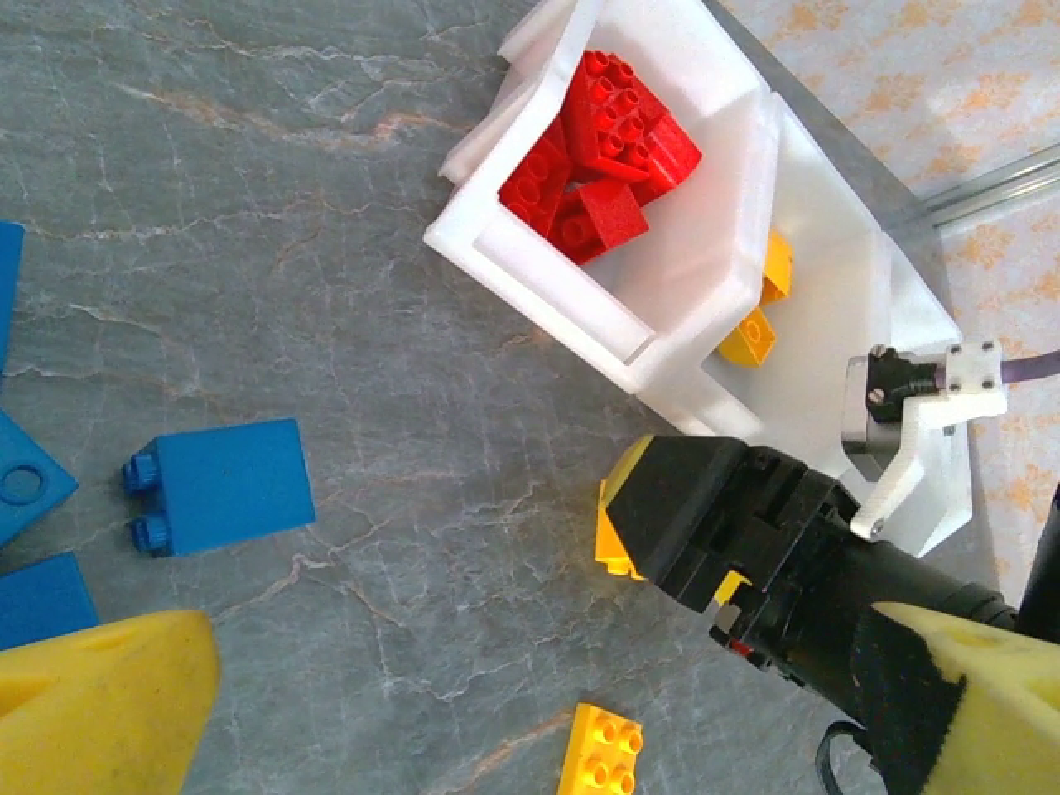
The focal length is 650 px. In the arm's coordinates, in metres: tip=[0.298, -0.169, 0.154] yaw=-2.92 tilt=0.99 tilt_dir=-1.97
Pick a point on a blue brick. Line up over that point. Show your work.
Blue brick: at (219, 487)
Where the gripper would land: (226, 620)
Offset right in the image ≈ -0.016 m
Offset up in the image ≈ 0.035 m
Image right, in the arm's axes = (cos(yaw), sin(yaw)) = (cos(-2.92), sin(-2.92)) = (-0.976, -0.220)
Image up, in the arm's axes = (-sin(yaw), cos(yaw)) = (0.220, -0.976)
Move = offset right × image right + offset up × image up = -0.016 × (-0.976, -0.220) + 0.035 × (0.220, -0.976) = (0.023, -0.031) m
Target = tip + move = (0.298, -0.169) + (0.023, -0.031) = (0.321, -0.200) m
Length of the move = √(0.023² + (-0.031)²) = 0.039 m
Lined up to begin with (within 0.02 m)? 0.039 ≥ 0.02, so no
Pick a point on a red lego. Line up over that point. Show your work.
Red lego: at (598, 219)
Where the gripper would land: (226, 620)
Offset right in the image ≈ 0.131 m
Offset up in the image ≈ 0.173 m
Image right, in the arm's axes = (cos(yaw), sin(yaw)) = (cos(-2.92), sin(-2.92)) = (-0.976, -0.220)
Image up, in the arm's axes = (-sin(yaw), cos(yaw)) = (0.220, -0.976)
Move = offset right × image right + offset up × image up = 0.131 × (-0.976, -0.220) + 0.173 × (0.220, -0.976) = (-0.090, -0.198) m
Target = tip + move = (0.298, -0.169) + (-0.090, -0.198) = (0.208, -0.367) m
Length of the move = √((-0.090)² + (-0.198)²) = 0.217 m
Lined up to begin with (within 0.02 m)? 0.217 ≥ 0.02, so no
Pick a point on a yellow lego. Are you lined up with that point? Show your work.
Yellow lego: at (605, 744)
Where the gripper would land: (226, 620)
Offset right in the image ≈ 0.152 m
Offset up in the image ≈ -0.052 m
Image right, in the arm's axes = (cos(yaw), sin(yaw)) = (cos(-2.92), sin(-2.92)) = (-0.976, -0.220)
Image up, in the arm's axes = (-sin(yaw), cos(yaw)) = (0.220, -0.976)
Move = offset right × image right + offset up × image up = 0.152 × (-0.976, -0.220) + (-0.052) × (0.220, -0.976) = (-0.160, 0.017) m
Target = tip + move = (0.298, -0.169) + (-0.160, 0.017) = (0.138, -0.152) m
Length of the move = √((-0.160)² + 0.017²) = 0.161 m
Lined up (within 0.02 m)? 0.161 ≥ 0.02, so no
